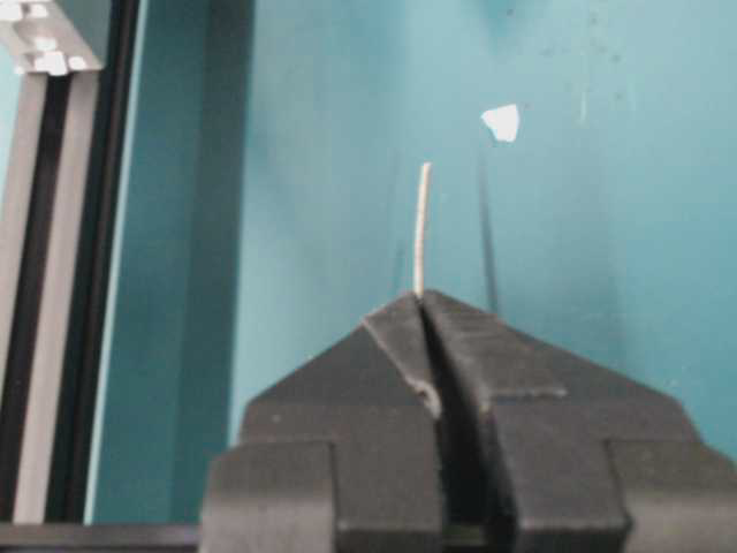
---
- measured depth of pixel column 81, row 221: 17.1 centimetres
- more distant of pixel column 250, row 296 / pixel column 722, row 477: pixel column 250, row 296
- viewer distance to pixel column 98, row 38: 17.7 centimetres
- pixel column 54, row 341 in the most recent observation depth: 16.0 centimetres
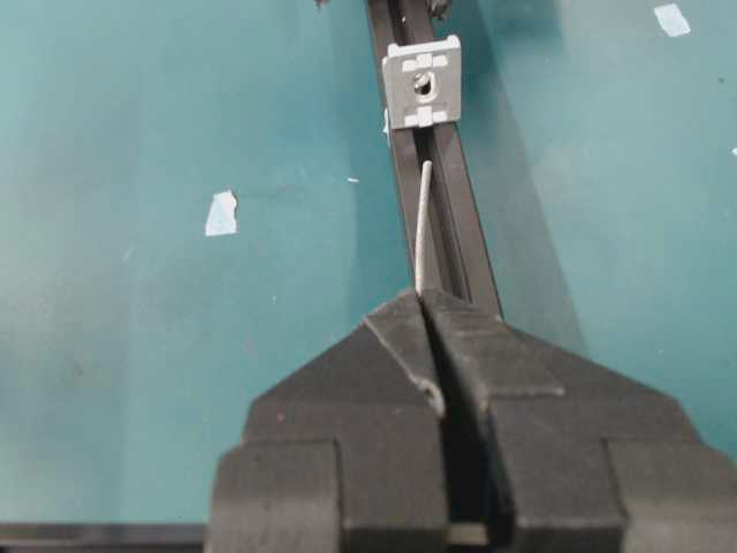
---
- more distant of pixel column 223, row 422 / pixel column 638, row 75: pixel column 638, row 75
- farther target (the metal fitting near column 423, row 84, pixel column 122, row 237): pixel column 122, row 237
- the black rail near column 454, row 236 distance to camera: 19.9 centimetres
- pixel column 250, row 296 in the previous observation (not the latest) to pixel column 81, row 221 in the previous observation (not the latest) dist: 5.0 centimetres
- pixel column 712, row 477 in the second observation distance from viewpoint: 7.4 centimetres
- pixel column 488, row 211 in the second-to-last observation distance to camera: 20.7 centimetres
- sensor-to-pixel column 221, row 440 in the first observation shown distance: 19.2 centimetres
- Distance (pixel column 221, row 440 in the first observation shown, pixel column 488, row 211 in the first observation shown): 9.4 centimetres
